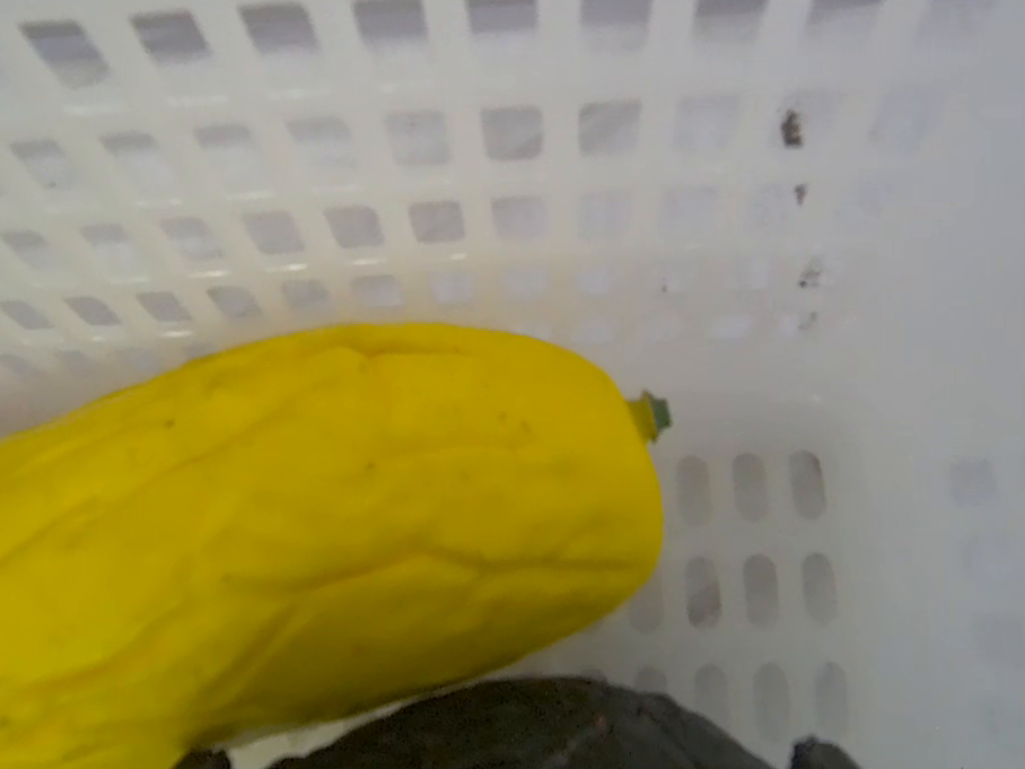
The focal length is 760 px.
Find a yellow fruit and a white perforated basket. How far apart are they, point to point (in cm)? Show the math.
Yellow fruit: at (339, 517), depth ≈ 8.4 cm
White perforated basket: at (986, 75), depth ≈ 7.7 cm
Gap in the image plane ≈ 8.0 cm
Depth gap = 8.4 - 7.7 = 0.7 cm
Distance = √(gap in the image plane² + depth gap²) = √(8.0² + 0.7²) = 8.0 cm
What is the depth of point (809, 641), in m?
0.13
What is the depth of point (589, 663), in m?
0.13
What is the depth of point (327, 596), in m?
0.08
